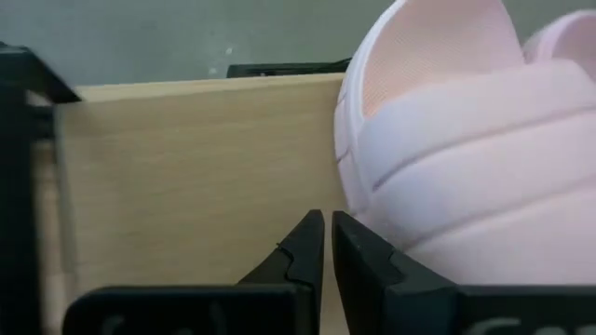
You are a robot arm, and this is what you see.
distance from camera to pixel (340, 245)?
86 millimeters

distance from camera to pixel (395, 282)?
59 millimeters

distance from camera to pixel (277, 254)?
71 millimeters

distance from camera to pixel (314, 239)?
80 millimeters

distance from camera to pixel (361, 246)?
76 millimeters

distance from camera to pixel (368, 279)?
65 millimeters

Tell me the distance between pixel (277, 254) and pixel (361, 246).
21 millimeters

